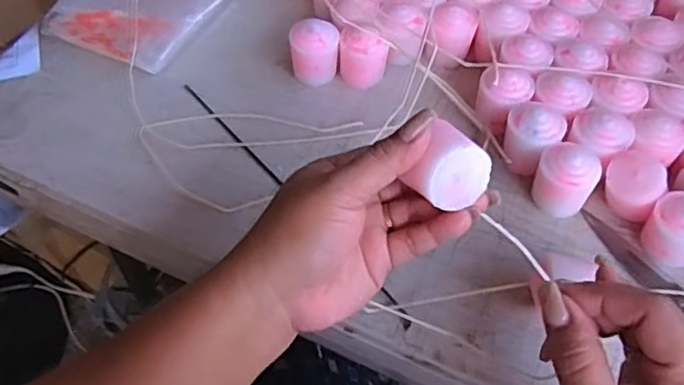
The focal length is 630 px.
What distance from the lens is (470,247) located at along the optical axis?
0.415 metres

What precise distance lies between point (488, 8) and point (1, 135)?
38.5 centimetres

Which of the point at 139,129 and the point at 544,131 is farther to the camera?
the point at 139,129

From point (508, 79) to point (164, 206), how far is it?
0.846 feet

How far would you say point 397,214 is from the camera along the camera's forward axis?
0.339 metres

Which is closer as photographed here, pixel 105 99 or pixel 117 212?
pixel 117 212

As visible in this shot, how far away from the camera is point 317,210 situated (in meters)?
0.292

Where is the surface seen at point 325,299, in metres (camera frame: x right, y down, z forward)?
(-0.008, 0.052, 0.311)

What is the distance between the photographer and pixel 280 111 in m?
0.488

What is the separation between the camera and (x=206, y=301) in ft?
0.965

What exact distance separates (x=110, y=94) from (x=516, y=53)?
0.312 metres

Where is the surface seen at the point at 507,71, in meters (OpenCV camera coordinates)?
(0.117, -0.087, 0.451)

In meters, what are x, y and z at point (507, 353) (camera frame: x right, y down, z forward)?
(0.097, 0.095, 0.382)

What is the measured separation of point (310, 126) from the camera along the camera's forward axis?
0.477 metres

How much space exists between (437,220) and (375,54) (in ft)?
0.642

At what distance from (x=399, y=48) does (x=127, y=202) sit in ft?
0.755

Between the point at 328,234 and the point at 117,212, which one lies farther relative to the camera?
the point at 117,212

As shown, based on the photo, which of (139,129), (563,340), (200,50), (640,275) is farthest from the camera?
(200,50)

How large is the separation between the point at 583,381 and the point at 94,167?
34.9cm

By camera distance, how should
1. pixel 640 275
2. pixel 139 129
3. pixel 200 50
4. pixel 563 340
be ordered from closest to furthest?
pixel 563 340 → pixel 640 275 → pixel 139 129 → pixel 200 50

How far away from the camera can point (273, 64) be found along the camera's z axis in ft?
1.693

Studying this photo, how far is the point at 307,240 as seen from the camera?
291 mm

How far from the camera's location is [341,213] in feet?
0.958
